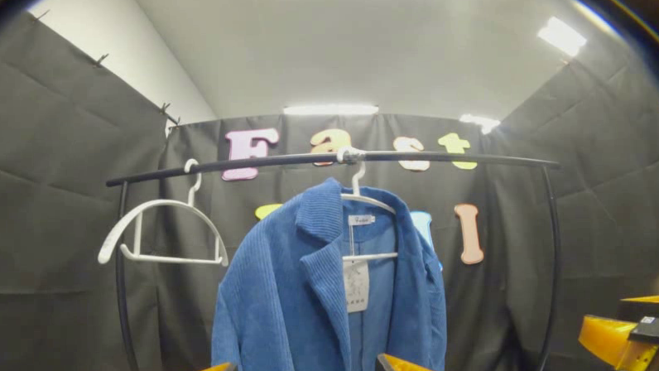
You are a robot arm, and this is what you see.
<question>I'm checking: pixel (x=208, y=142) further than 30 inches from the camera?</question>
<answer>Yes</answer>
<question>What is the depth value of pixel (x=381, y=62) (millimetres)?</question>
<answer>2416 millimetres</answer>
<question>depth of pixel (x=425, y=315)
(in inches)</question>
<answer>14.4 inches</answer>
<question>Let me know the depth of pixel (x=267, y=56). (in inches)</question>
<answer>92.1 inches</answer>
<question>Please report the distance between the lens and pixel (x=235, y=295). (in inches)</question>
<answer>9.4 inches</answer>
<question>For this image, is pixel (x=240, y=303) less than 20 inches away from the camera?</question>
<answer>Yes</answer>
